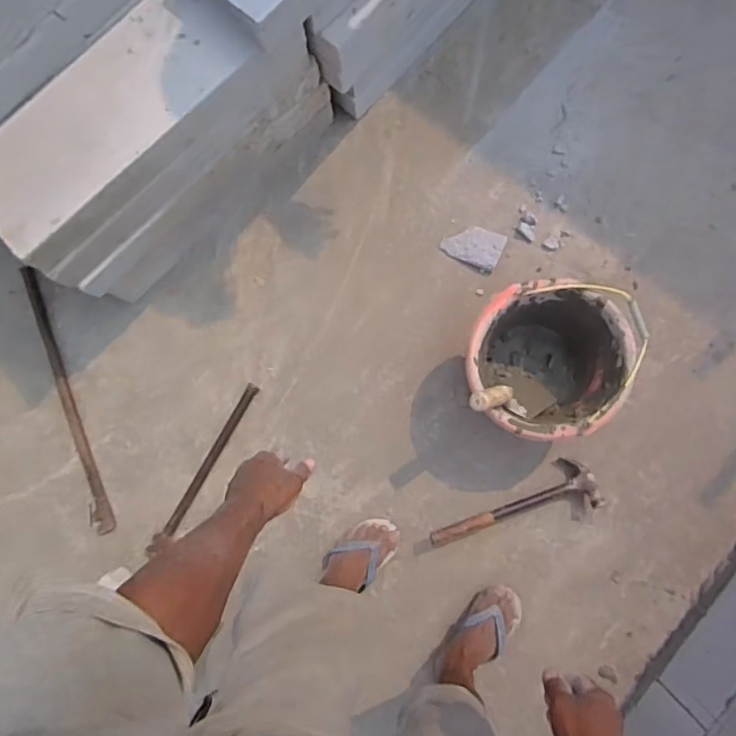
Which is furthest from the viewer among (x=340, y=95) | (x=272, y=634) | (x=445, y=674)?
(x=340, y=95)

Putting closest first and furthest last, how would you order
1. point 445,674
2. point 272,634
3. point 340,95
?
point 272,634, point 445,674, point 340,95

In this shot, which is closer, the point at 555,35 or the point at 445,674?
the point at 445,674

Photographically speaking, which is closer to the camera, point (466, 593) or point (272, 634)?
point (272, 634)

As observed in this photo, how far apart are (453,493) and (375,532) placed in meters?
0.186

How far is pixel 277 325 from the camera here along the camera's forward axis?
1.330 metres

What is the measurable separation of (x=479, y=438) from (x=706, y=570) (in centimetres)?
52.3

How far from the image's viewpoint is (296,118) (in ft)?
4.032

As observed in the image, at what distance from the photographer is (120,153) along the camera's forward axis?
97.3 centimetres

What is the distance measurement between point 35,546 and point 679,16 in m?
1.849

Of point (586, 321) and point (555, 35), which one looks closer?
point (586, 321)

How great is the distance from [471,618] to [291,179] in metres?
0.994

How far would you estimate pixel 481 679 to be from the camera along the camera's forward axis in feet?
4.107

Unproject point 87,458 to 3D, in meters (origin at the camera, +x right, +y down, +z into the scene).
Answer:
(-0.616, 0.198, 1.334)

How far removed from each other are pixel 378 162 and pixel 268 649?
1.013 metres

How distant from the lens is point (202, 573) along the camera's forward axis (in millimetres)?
468

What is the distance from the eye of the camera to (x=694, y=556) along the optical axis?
124.0 cm

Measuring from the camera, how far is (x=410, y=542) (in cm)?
127.9

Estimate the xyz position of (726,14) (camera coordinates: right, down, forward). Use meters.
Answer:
(0.818, -0.806, 1.385)

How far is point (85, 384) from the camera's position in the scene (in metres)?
1.340

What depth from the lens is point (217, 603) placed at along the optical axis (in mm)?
494

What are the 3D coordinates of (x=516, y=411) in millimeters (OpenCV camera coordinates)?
(284, 84, 1164)

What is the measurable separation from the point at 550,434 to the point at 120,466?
0.906m
